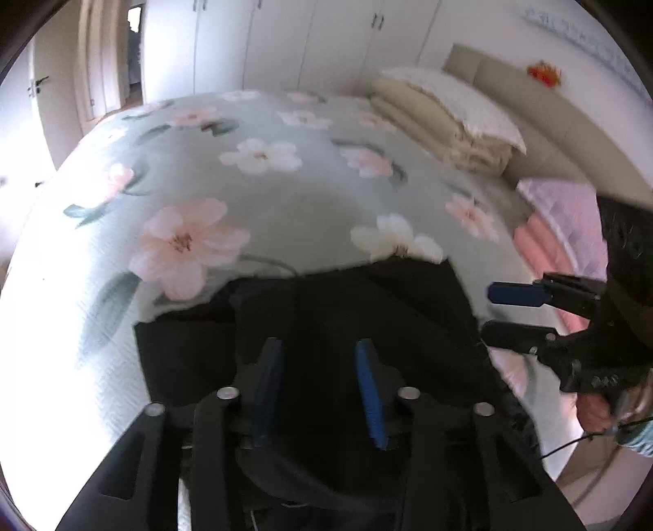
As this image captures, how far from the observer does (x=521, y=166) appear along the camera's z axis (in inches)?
33.93

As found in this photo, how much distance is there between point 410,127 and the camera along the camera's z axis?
928mm

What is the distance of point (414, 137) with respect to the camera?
36.43 inches

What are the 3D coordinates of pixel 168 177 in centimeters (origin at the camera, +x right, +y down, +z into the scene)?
(-34.8, -23.1, 46.4)

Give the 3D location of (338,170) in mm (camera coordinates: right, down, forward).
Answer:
(39, -274, 599)

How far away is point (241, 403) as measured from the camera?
7.4 centimetres

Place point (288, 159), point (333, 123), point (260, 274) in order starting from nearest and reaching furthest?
point (260, 274)
point (288, 159)
point (333, 123)

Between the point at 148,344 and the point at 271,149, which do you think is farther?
the point at 271,149

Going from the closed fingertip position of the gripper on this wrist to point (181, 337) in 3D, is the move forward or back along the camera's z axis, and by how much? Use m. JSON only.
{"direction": "forward", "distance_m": 0.110}

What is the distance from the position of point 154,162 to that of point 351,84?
180.9 cm

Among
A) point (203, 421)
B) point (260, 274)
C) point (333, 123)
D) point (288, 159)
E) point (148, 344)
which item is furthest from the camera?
point (333, 123)

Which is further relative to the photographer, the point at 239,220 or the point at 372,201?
the point at 372,201

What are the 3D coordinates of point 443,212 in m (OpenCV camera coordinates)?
(0.320, -0.177, 0.606)

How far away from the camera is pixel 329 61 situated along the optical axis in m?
1.388

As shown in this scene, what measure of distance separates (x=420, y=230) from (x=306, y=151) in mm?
365

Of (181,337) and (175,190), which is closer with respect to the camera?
(181,337)

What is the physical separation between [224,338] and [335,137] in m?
0.718

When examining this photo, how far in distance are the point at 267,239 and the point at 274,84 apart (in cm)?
173.9

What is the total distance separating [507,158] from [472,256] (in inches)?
34.07

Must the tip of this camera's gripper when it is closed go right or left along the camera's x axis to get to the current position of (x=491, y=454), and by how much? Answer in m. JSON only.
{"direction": "right", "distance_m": 0.045}

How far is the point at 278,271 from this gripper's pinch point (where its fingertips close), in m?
0.266

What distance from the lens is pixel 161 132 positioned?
0.585 m

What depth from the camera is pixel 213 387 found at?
218mm

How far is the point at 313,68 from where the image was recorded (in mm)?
1414

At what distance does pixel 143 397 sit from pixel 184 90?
1939 mm

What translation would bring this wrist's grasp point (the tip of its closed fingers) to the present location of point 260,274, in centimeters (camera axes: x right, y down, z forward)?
(-9.3, -4.3, 24.3)

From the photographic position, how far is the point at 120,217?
0.372 m
